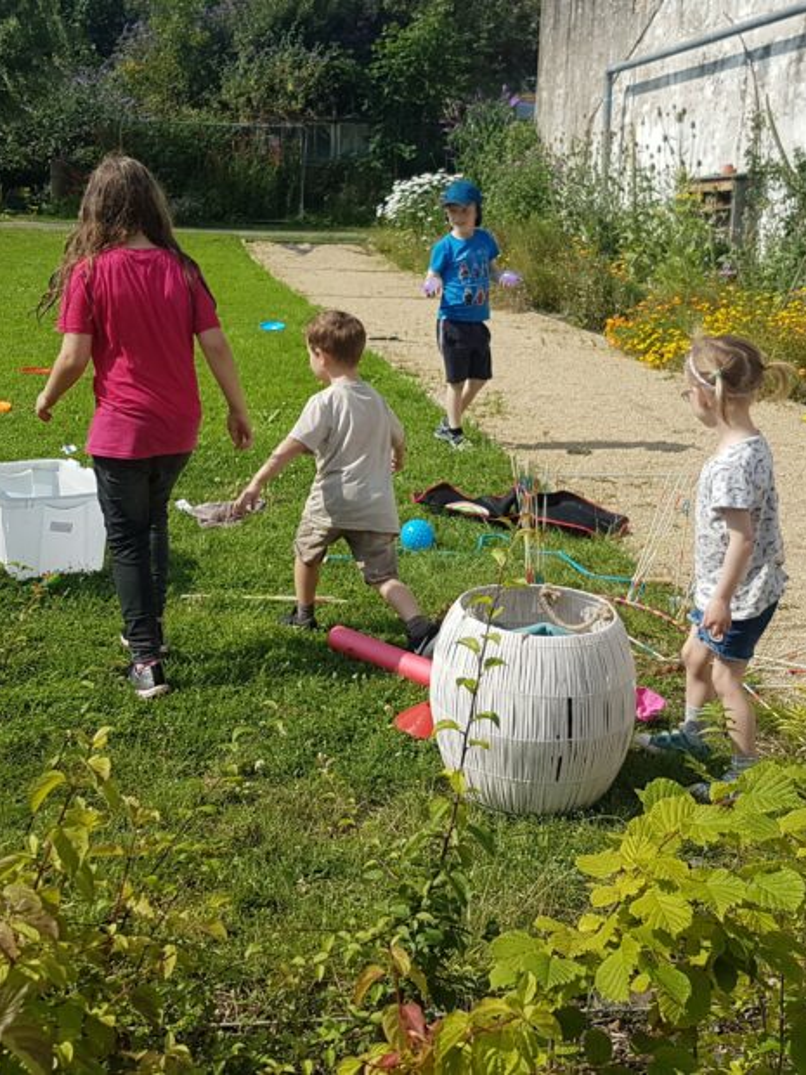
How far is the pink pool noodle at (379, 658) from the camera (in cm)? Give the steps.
Endpoints: (327, 634), (429, 674)
Real size ≈ 41.1 cm
Size in the image = √((429 − 327)² + (674 − 634)²) = 110 px
Focal length ≈ 1350 px
Distance = focal length × real size / size in the image = 1350 × 41.1 / 110 = 504.4 cm
